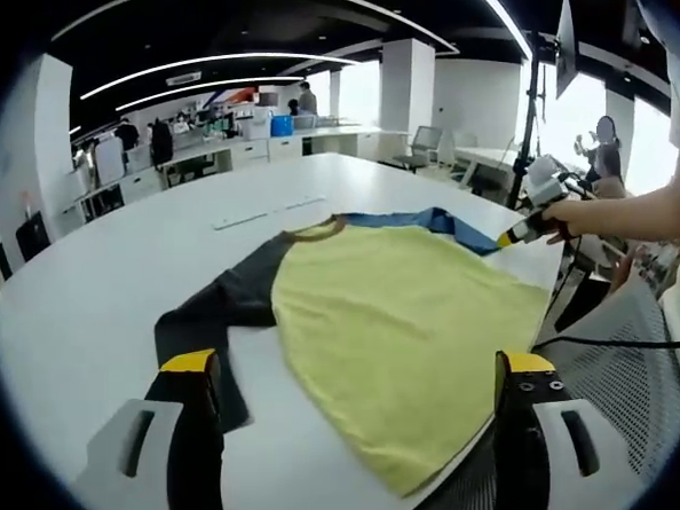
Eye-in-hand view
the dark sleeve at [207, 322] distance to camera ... 0.271 m
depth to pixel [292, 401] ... 0.197 m
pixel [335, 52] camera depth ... 4.455 m
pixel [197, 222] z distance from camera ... 0.532 m
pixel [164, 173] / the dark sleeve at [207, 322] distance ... 2.271 m
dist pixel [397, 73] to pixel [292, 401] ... 4.965 m
